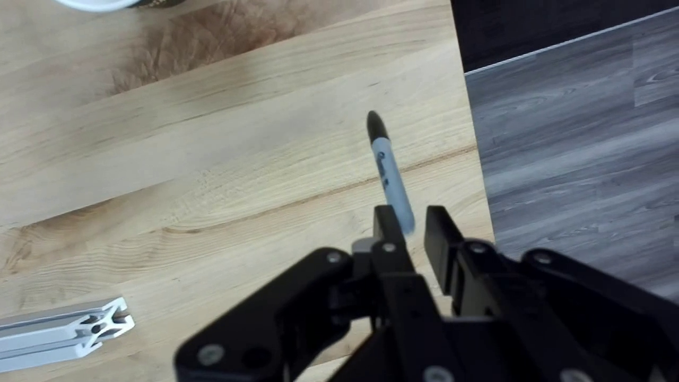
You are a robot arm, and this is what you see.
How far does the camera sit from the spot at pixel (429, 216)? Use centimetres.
Approx. 16.5 cm
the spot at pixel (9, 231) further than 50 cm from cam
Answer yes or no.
No
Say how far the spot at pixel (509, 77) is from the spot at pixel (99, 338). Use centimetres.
Approx. 124.8 cm
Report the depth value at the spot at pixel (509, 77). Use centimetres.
Approx. 122.9 cm
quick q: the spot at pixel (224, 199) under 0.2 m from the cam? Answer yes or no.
No
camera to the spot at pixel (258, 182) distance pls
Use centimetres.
Approx. 37.2 cm
